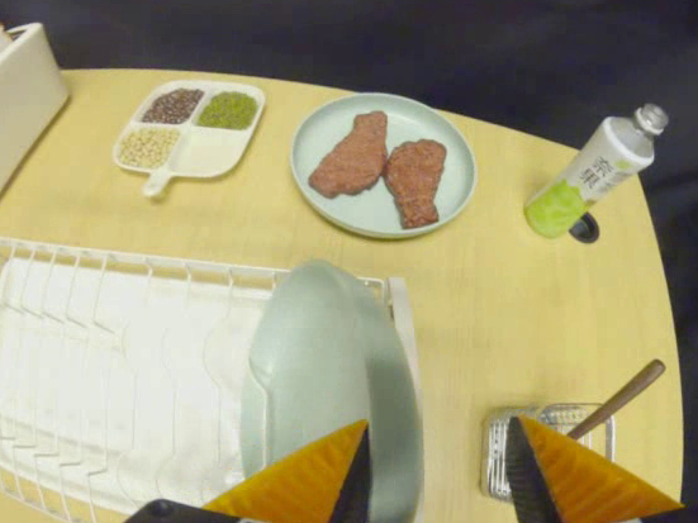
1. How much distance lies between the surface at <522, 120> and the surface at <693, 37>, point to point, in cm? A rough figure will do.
around 35 cm
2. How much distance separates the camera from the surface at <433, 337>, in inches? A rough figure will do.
around 14 in
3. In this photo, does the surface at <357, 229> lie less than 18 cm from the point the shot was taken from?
no
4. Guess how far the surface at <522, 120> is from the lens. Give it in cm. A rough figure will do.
around 60 cm
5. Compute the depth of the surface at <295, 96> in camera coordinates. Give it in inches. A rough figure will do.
around 20 in
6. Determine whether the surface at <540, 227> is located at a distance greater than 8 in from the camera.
yes
